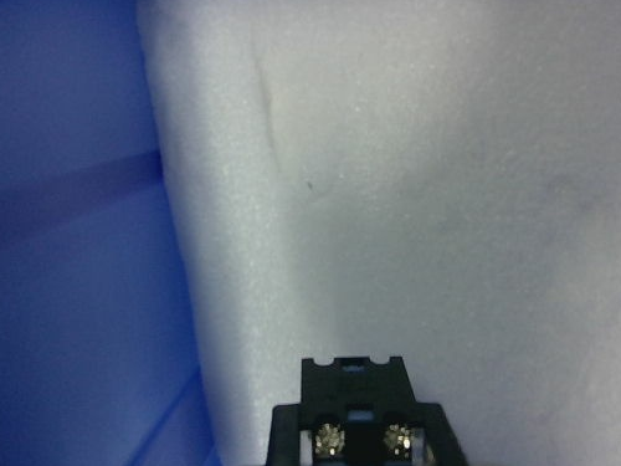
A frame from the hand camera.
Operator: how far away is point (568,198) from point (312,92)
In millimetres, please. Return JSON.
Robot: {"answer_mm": 86}
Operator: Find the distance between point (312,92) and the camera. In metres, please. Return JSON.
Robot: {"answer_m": 0.182}
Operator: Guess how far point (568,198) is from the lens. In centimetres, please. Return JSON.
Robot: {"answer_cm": 17.6}
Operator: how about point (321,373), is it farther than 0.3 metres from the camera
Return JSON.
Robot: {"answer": false}
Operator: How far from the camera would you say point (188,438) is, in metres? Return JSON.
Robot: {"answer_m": 0.199}
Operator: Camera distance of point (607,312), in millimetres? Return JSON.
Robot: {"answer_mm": 183}
